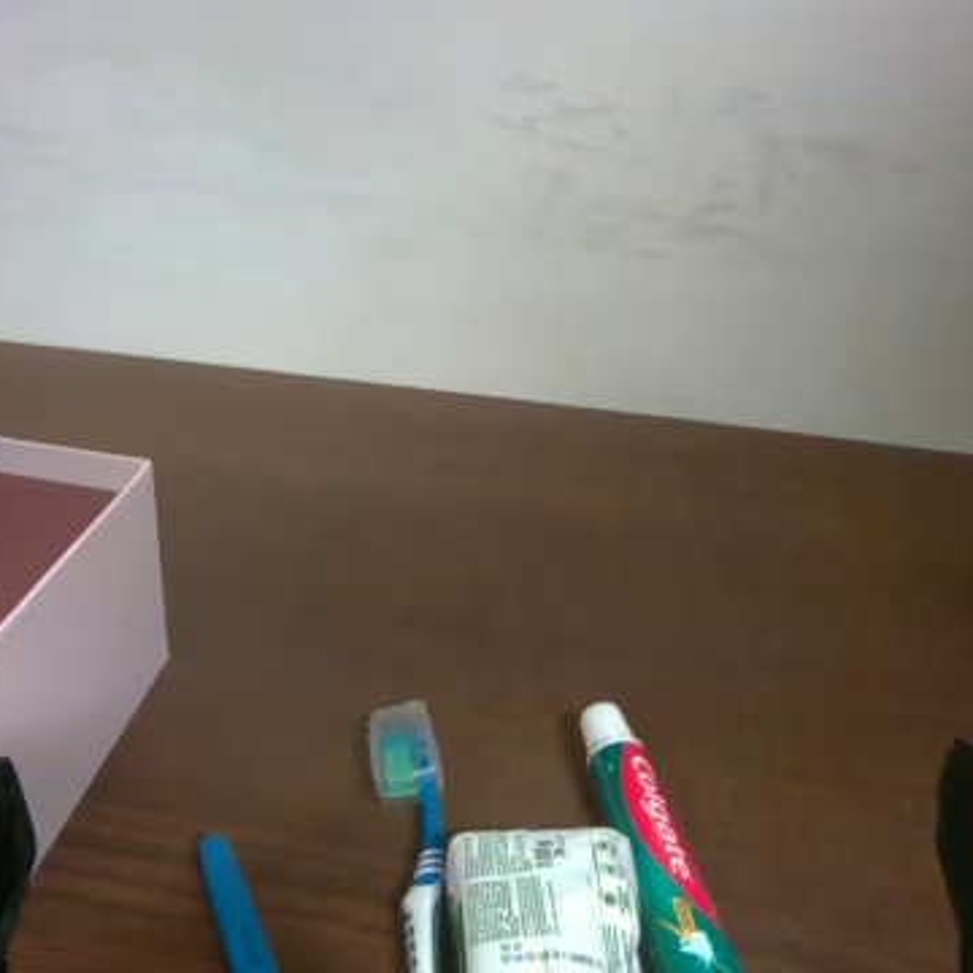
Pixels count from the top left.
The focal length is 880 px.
After spinning the image a full circle, would the red-and-green toothpaste tube lie right or left of centre? -> right
Suppose the red-and-green toothpaste tube and a cup placed at the exact middle of the image trade positions. Which way does the cup travel, right or left? -> right
